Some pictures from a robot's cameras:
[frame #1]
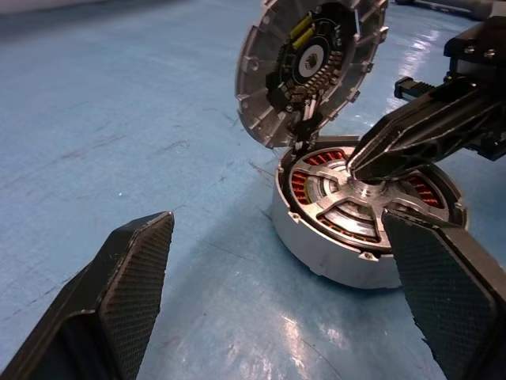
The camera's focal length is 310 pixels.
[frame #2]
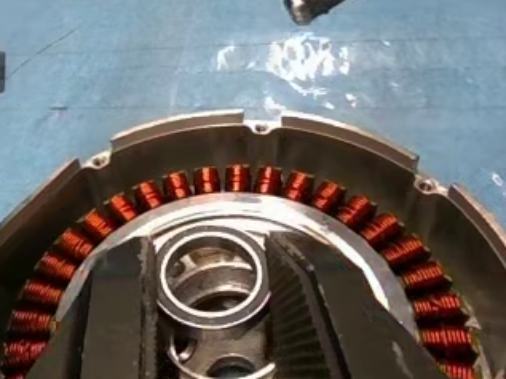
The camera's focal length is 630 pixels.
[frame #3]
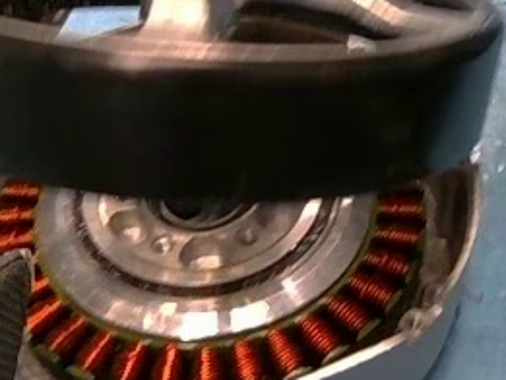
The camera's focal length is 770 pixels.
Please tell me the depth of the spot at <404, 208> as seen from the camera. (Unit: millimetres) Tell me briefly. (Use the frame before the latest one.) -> About 122 mm from the camera.
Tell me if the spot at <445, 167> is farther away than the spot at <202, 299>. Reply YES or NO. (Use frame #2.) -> YES
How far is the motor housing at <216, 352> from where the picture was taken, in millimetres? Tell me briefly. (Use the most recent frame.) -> Estimated at 118 mm.
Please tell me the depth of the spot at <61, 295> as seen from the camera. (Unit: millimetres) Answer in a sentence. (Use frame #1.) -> The camera is 63 mm from the spot at <61, 295>.
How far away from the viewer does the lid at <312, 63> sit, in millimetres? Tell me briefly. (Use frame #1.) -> 149 mm or so.
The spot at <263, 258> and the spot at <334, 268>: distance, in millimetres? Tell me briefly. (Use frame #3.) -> approx 12 mm
